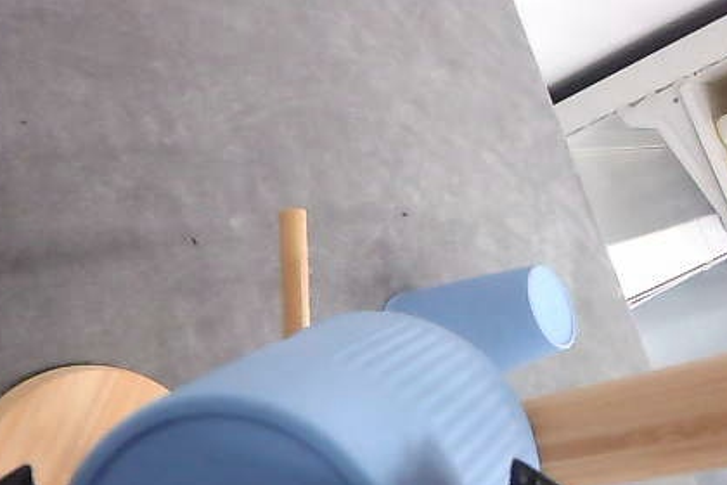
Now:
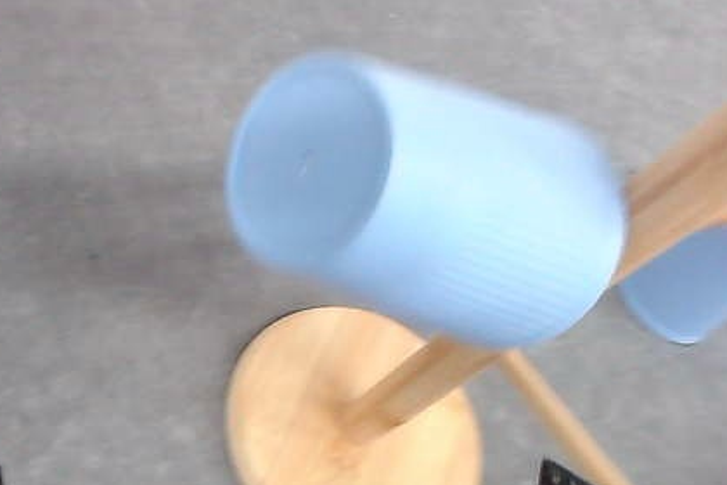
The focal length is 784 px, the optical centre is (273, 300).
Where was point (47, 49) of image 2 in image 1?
out of view
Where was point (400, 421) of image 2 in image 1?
out of view
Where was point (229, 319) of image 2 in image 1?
out of view
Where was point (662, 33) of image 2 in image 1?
[443, 64]
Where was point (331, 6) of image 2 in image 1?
out of view
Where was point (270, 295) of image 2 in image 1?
[12, 353]
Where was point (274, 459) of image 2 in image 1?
out of view
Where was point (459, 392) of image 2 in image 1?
hidden
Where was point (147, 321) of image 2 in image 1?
out of view
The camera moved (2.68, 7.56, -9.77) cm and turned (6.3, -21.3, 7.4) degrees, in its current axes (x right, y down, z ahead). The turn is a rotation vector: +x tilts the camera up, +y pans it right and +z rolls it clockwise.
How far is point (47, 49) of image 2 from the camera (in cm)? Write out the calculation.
Match in image 1: out of view, so can't triangulate
Depth ≈ 50.0 cm
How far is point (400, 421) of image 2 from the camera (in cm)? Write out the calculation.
Match in image 1: out of view, so can't triangulate
Depth ≈ 40.4 cm
